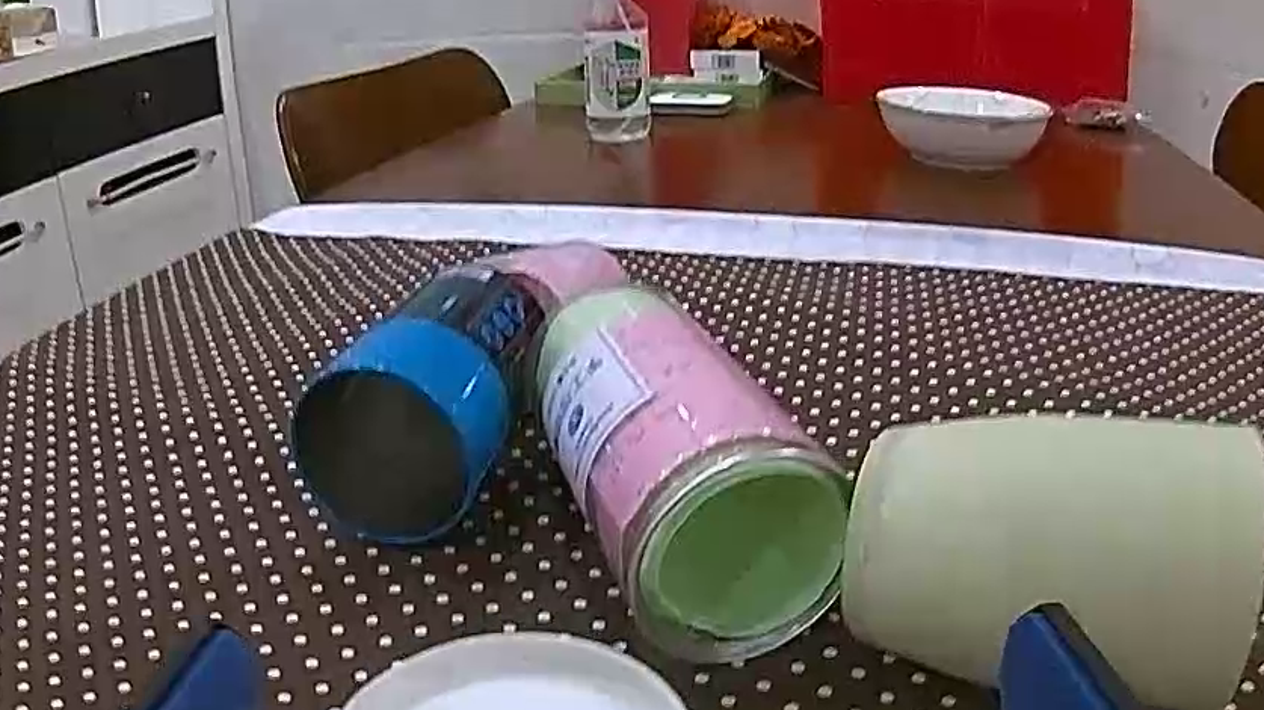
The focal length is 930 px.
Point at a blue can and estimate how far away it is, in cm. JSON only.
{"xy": [405, 431], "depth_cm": 29.5}
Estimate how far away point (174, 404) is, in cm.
41.4
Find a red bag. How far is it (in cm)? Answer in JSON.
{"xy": [971, 15], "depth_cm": 107.5}
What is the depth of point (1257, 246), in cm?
58.8
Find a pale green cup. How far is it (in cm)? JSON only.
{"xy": [1069, 544], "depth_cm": 19.9}
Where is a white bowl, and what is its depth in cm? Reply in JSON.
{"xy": [964, 124], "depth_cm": 76.4}
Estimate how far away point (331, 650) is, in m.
0.263
